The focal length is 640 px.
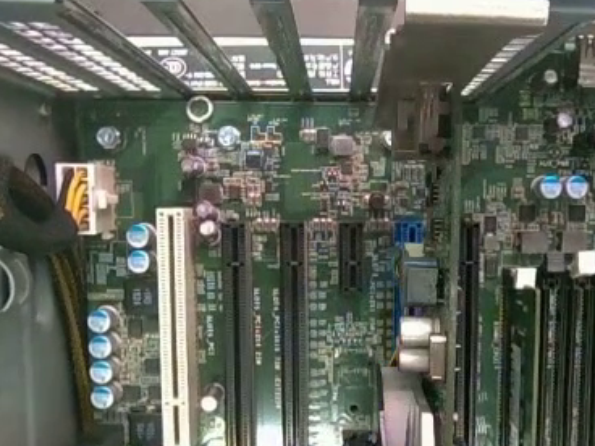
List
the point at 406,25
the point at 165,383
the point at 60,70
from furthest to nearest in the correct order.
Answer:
the point at 165,383 → the point at 60,70 → the point at 406,25

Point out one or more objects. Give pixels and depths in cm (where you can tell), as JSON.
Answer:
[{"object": "motherboard", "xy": [346, 193], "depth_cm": 23.2}, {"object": "gpu", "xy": [409, 443]}]

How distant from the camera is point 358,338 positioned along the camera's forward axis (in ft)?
0.76

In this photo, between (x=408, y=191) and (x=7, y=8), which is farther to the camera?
(x=408, y=191)

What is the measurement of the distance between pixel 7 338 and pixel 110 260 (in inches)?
1.86

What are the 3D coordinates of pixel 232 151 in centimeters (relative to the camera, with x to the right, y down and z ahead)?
(-2.3, -2.5, 23.4)

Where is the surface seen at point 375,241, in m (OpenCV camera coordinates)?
(0.029, 0.007, 0.231)

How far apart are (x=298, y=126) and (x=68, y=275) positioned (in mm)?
95

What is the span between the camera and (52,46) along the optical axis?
16.2cm

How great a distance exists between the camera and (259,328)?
23.5cm

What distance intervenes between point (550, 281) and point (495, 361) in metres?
0.04

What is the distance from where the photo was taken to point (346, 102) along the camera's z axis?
23.2 centimetres

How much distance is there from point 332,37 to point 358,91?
6.7 centimetres

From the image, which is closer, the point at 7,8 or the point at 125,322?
the point at 7,8

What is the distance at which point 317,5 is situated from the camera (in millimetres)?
129

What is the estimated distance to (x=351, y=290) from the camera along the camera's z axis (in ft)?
0.73

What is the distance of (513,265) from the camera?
0.747 feet

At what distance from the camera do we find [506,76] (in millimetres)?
182
